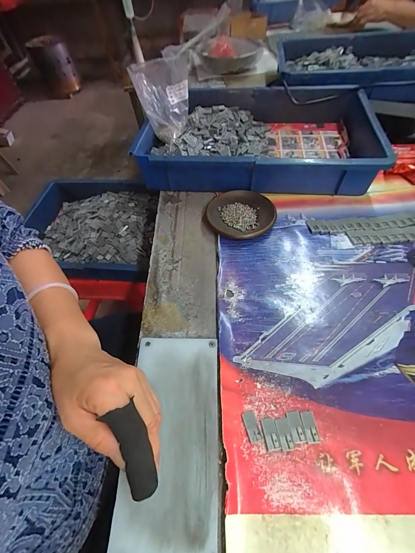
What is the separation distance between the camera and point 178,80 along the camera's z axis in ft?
1.705

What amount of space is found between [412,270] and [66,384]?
17.61 inches

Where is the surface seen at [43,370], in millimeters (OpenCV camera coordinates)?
(-142, 81, 231)

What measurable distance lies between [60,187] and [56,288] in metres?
0.579

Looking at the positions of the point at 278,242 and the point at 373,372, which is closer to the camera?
the point at 373,372

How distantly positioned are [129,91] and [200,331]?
4.970 ft

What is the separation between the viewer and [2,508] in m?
0.177

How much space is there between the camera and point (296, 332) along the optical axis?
33.1 centimetres

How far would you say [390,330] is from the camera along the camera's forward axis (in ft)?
1.069

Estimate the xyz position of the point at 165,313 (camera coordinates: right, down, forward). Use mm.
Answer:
(-58, 50, 361)

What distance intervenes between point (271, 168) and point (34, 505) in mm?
494

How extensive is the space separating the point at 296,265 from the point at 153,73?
0.446 meters

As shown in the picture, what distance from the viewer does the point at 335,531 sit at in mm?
226

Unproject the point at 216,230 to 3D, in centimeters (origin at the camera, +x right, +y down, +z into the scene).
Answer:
(1.5, -7.5, 42.7)

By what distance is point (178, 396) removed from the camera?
0.941ft

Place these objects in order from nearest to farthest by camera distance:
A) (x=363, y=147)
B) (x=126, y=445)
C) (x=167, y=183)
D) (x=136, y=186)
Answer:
(x=126, y=445)
(x=167, y=183)
(x=363, y=147)
(x=136, y=186)

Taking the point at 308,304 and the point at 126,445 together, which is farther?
the point at 308,304

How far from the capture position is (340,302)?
1.164 feet

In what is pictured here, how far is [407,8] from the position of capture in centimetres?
90.0

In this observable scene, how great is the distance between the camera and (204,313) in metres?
0.355

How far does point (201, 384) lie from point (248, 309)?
0.373ft

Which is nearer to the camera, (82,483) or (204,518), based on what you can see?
(204,518)

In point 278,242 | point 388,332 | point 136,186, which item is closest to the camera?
point 388,332
